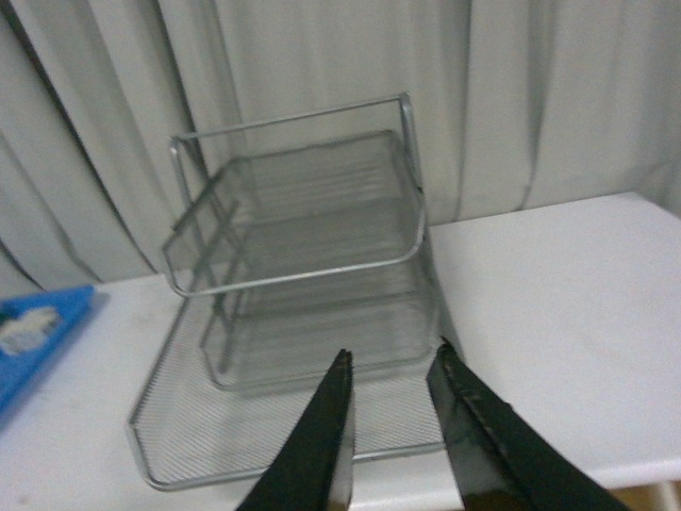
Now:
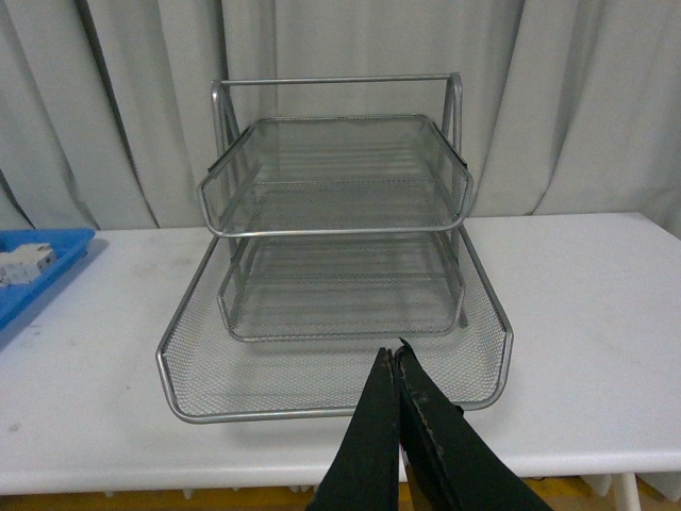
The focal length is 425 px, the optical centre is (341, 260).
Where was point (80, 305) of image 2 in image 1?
[84, 364]
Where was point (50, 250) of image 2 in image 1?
[54, 314]
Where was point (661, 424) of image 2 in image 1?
[652, 431]
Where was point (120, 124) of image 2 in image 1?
[102, 183]
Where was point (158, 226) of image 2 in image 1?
[154, 271]
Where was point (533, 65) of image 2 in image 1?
[492, 64]
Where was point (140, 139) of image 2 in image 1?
[123, 195]
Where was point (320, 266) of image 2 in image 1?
[308, 295]
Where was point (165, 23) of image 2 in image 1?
[124, 86]
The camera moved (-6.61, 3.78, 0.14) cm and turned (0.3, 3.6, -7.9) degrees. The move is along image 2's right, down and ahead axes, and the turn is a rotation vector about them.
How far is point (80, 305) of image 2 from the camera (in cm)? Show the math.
Same point in image 1: (84, 364)
Lens distortion: small
Corrected for the turn = (84, 364) rotated by (-0.3, -3.6, 7.9) degrees = (33, 331)
Disparity in x = 33 - 80 = -47 px
Pixels from centre = 33 - 341 = -308 px
Depth = (focal length × move right - pixels from centre × move ahead) / disparity = (425 × (-6.61) - (-308) × 0.14) / (-47) = (-2809.25 - (-43.12)) / (-47) = -2766.13 / (-47) = 58.9 cm
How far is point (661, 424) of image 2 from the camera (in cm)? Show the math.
Same point in image 1: (652, 431)
Lens distortion: small
Corrected for the turn = (652, 431) rotated by (-0.3, -3.6, 7.9) degrees = (588, 464)
Disparity in x = 588 - 661 = -73 px
Pixels from centre = 588 - 341 = 247 px
Depth = (focal length × move right - pixels from centre × move ahead) / disparity = (425 × (-6.61) - 247 × 0.14) / (-73) = (-2809.25 - 34.58) / (-73) = -2843.83 / (-73) = 39.0 cm
